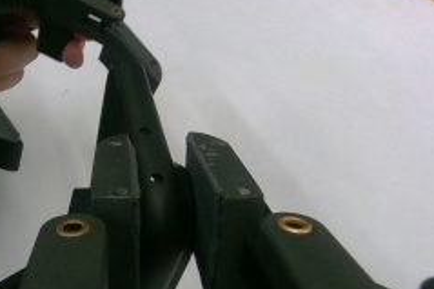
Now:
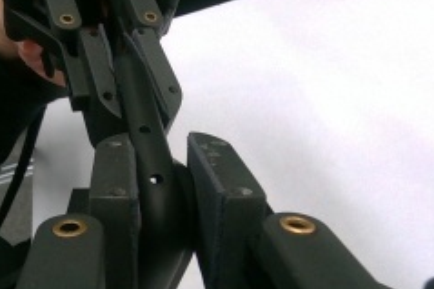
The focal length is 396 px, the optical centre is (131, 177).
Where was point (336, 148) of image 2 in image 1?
[230, 126]
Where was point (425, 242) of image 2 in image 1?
[303, 201]
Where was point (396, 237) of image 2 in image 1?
[281, 200]
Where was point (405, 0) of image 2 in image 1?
out of view
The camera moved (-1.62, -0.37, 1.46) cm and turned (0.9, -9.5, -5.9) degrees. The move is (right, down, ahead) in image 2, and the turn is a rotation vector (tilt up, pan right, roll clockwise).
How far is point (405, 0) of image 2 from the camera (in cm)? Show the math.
Same point in image 1: out of view, so can't triangulate
Depth ≈ 40.8 cm
